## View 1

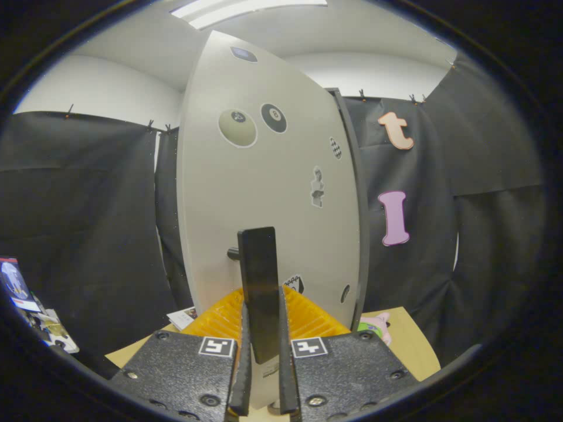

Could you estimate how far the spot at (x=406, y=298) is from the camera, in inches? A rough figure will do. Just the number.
32
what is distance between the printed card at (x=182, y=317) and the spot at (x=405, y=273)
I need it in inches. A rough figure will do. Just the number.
45
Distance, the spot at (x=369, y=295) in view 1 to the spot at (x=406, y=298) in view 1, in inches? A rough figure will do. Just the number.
10
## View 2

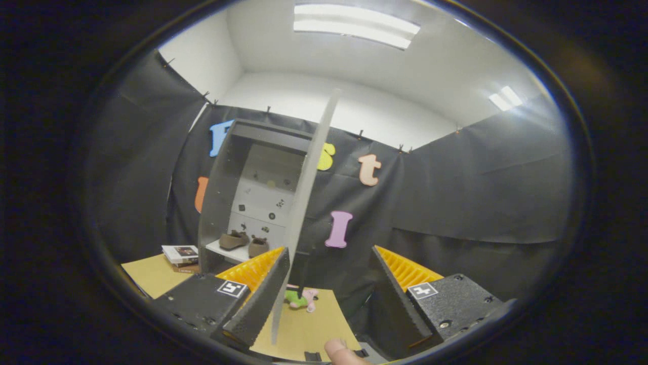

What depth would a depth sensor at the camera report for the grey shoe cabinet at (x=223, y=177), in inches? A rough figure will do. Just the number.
25
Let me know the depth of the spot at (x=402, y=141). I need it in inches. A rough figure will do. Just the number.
53
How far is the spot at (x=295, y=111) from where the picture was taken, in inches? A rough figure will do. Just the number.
51
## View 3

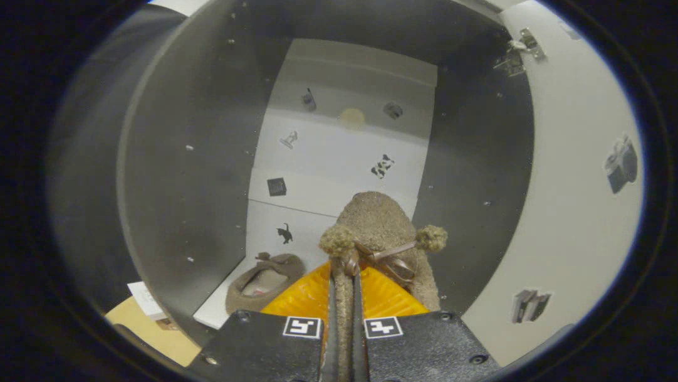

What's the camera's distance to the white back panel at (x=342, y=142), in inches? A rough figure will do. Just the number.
15
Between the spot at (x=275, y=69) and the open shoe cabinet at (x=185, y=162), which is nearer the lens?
open shoe cabinet at (x=185, y=162)
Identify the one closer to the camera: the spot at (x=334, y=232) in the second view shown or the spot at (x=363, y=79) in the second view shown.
spot at (x=334, y=232) in the second view shown
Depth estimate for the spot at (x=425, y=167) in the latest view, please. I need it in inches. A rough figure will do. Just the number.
15
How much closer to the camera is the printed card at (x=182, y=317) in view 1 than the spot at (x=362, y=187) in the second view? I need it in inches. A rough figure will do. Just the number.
22
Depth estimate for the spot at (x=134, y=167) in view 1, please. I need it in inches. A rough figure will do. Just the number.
32
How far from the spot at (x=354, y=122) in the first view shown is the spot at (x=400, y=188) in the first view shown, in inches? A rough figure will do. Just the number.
19
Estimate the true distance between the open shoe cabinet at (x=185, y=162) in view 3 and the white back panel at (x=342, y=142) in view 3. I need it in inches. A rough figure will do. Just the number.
11
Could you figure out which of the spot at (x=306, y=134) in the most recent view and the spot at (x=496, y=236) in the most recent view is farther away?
spot at (x=306, y=134) in the most recent view
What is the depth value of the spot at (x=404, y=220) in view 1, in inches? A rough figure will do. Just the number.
33
